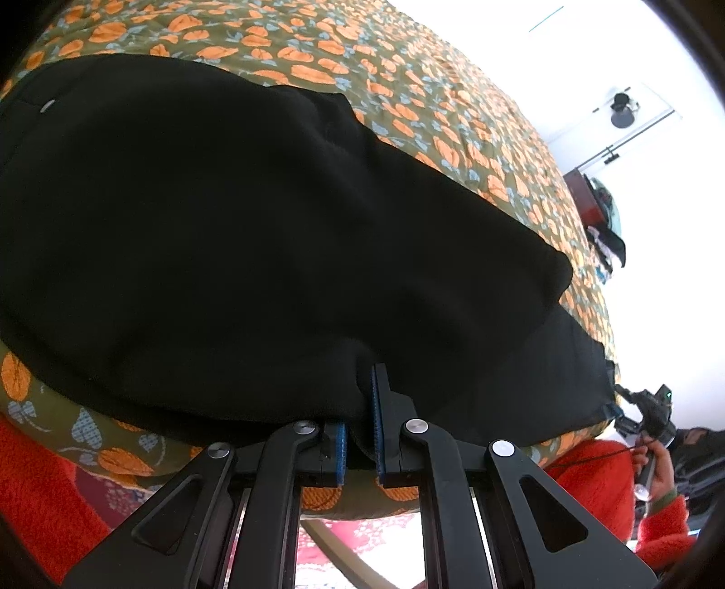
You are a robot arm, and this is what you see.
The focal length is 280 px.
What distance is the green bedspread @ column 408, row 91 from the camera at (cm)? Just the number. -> 34.7
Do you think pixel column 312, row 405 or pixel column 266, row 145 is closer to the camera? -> pixel column 312, row 405
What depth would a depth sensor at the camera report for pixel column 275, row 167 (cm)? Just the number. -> 14.4
